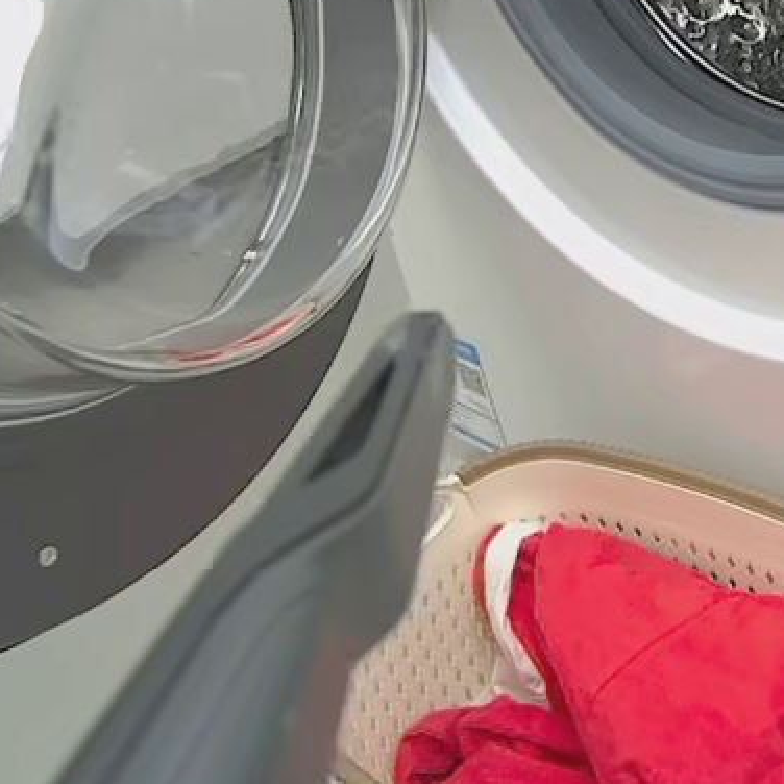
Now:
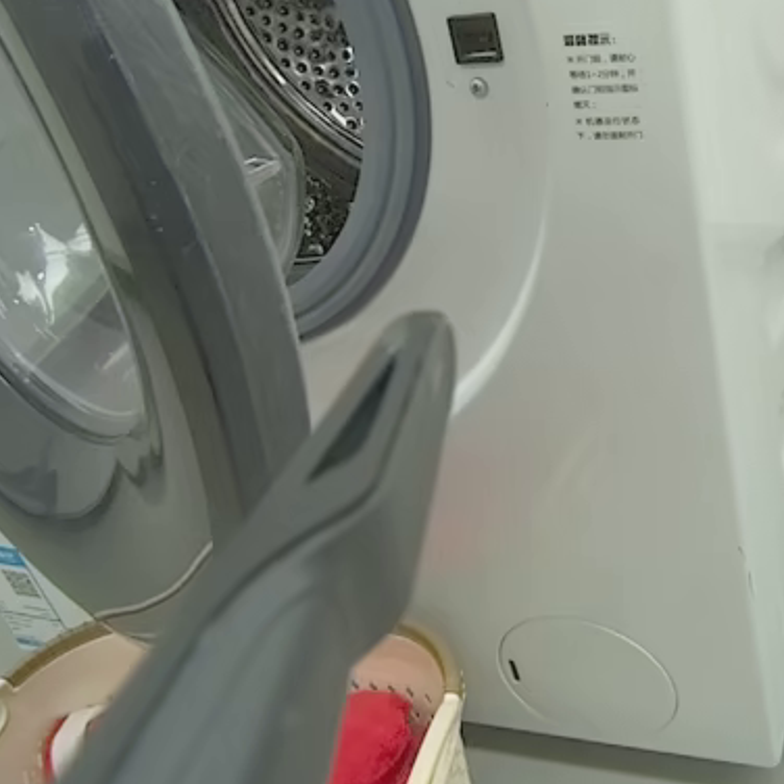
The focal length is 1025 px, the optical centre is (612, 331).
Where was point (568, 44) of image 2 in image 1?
out of view
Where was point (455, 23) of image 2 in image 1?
out of view
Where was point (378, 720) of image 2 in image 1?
out of view
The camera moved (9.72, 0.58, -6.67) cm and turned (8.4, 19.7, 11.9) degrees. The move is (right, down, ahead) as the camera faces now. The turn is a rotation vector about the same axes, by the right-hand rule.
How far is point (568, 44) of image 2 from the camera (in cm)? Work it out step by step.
Match in image 1: out of view, so can't triangulate
Estimated depth ≈ 40.7 cm
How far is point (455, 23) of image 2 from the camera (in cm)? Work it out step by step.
Match in image 1: out of view, so can't triangulate
Estimated depth ≈ 43.5 cm
